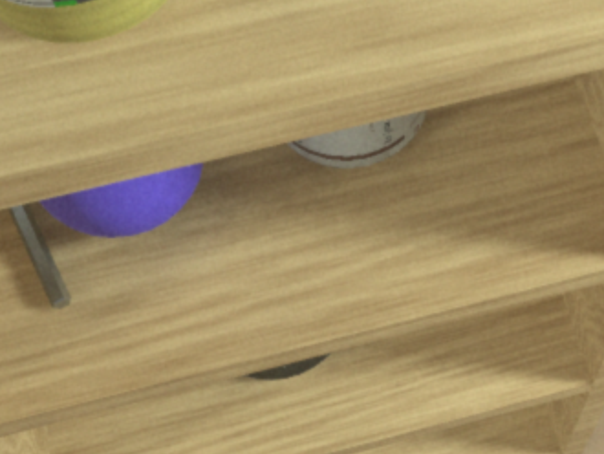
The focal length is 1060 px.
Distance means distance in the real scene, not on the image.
| measured distance point <114, 145> to point <277, 363> | 18 centimeters. |
| depth at point <151, 185> | 39 centimeters. |
| point <546, 350> → point <55, 75> length | 36 centimeters. |
| distance camera to point <114, 145> | 26 centimeters. |
| point <55, 75> depth (from camera) | 27 centimeters. |
